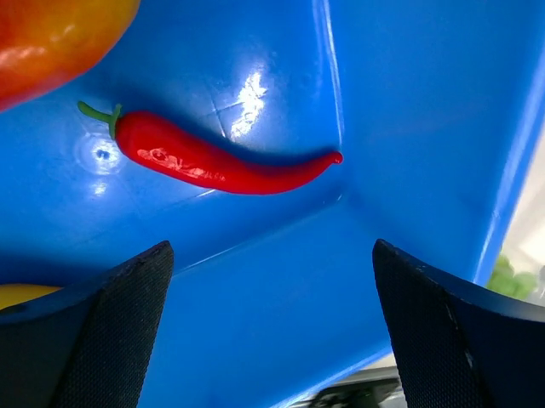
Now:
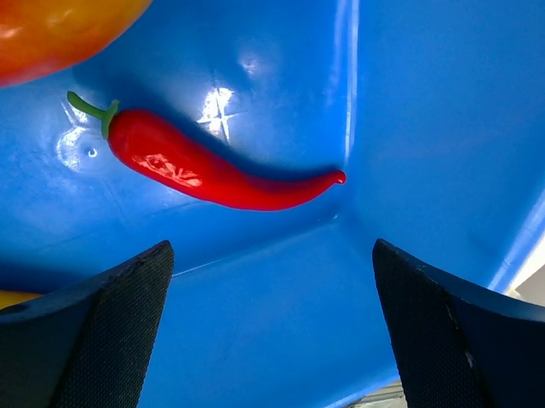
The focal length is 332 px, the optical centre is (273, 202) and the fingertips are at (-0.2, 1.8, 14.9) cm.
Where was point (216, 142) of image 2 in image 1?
[214, 135]
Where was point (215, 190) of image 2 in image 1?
[218, 178]
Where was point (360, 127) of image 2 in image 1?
[348, 109]
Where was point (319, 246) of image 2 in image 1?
[324, 226]
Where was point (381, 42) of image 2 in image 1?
[354, 27]
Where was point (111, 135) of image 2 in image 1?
[117, 136]
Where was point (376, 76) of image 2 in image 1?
[355, 59]
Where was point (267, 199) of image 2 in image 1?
[269, 184]
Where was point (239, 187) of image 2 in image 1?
[239, 173]
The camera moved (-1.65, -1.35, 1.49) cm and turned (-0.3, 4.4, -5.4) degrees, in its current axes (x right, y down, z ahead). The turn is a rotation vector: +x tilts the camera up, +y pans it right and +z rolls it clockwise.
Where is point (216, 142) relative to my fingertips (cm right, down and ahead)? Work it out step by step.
Same point in image 1: (214, 135)
Lens distortion: small
With the camera's turn undone = (214, 135) rotated by (0.3, -4.4, 5.4) degrees = (194, 126)
Parallax in x = 194 - 216 = -22 px
Pixels from centre = 194 - 273 = -79 px
Depth = (focal length × move right - pixels from centre × move ahead) / parallax = (332 × (-1.65) - (-79) × 1.49) / (-22) = (-547.8 - (-117.71)) / (-22) = -430.09 / (-22) = 19.5 cm
Right of the camera = (x - centre x) × depth / focal length = (216 - 273) × 19.5 / 332 = -3.3 cm
Down from the camera = (y - centre y) × depth / focal length = (142 - 202) × 19.5 / 332 = -3.5 cm
Offset = (right, down, depth) - fingertips = (-3.3, -3.5, 19.5) - (-0.2, 1.8, 14.9) = (-3.1, -5.3, 4.6) cm
Would closing now pinch that exact spot? no
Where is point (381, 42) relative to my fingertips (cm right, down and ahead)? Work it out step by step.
Same point in image 1: (354, 27)
Lens distortion: small
With the camera's turn undone = (354, 27) rotated by (0.3, -4.4, 5.4) degrees = (343, 35)
Parallax in x = 343 - 381 = -38 px
Pixels from centre = 343 - 273 = 70 px
Depth = (focal length × move right - pixels from centre × move ahead) / parallax = (332 × (-1.65) - 70 × 1.49) / (-38) = (-547.8 - 104.3) / (-38) = -652.1 / (-38) = 17.2 cm
Right of the camera = (x - centre x) × depth / focal length = (381 - 273) × 17.2 / 332 = 5.6 cm
Down from the camera = (y - centre y) × depth / focal length = (42 - 202) × 17.2 / 332 = -8.3 cm
Offset = (right, down, depth) - fingertips = (5.6, -8.3, 17.2) - (-0.2, 1.8, 14.9) = (5.8, -10.1, 2.3) cm
Would closing now pinch that exact spot? no
